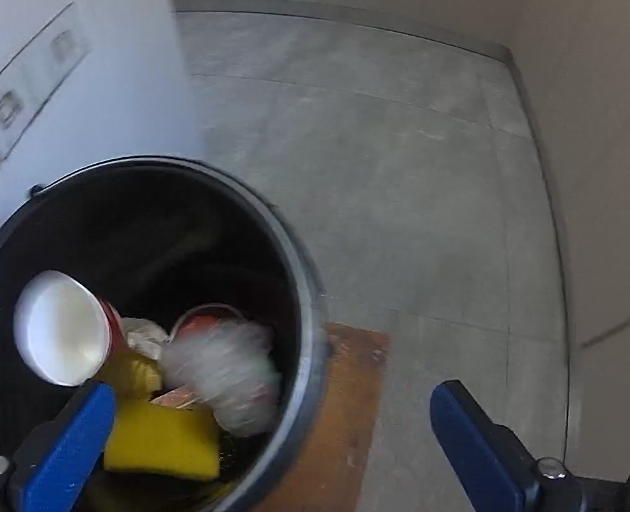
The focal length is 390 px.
**Where along the depth axis is the trash bin @ (299,279), counting from the camera (cm)? Reply in plain English.**
In camera coordinates, the trash bin @ (299,279) has a depth of 20.1 centimeters.

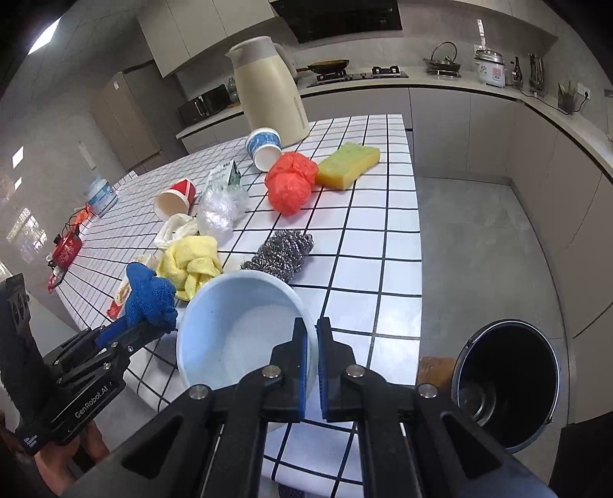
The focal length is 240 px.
**Where along the depth axis is the spot at (238,213), counting from the camera (cm)? Reply in plain English.**
In camera coordinates, the spot at (238,213) has a depth of 30.6 centimeters.

